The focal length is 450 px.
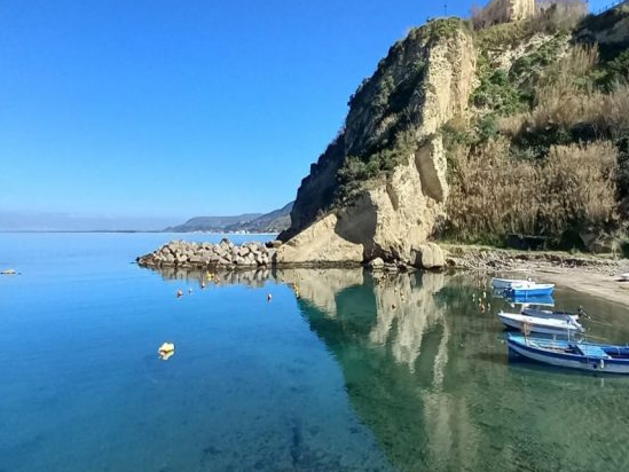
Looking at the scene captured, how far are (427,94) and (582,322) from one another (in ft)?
117

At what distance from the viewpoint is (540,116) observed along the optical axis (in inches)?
1866

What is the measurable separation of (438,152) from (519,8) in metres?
38.9

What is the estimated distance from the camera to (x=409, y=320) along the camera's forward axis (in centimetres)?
2347

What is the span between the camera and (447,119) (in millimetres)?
52804

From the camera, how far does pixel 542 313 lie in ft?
66.9

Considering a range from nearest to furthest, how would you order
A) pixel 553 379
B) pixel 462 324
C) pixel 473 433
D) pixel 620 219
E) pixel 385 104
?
pixel 473 433, pixel 553 379, pixel 462 324, pixel 620 219, pixel 385 104

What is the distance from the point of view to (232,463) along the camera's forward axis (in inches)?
395

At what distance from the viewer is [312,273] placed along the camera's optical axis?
43866 millimetres

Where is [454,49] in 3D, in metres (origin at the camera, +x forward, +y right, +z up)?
(54.32, 17.24, 22.85)

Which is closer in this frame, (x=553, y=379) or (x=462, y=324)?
(x=553, y=379)

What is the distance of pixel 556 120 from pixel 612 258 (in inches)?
689

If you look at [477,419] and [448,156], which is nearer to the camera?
[477,419]

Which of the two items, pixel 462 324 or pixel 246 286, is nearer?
pixel 462 324

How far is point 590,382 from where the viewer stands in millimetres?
14406

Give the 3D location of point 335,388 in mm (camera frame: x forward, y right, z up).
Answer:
(14540, 692, -4924)

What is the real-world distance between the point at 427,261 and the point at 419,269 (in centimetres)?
124

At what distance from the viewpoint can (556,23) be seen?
205ft

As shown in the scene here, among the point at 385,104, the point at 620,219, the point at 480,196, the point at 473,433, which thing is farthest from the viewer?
the point at 385,104

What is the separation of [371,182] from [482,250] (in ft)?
42.5

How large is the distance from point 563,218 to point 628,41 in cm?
3137

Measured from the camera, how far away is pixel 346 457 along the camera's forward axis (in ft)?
33.5

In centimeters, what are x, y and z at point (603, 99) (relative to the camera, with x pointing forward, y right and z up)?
(4420, 2918, 1380)
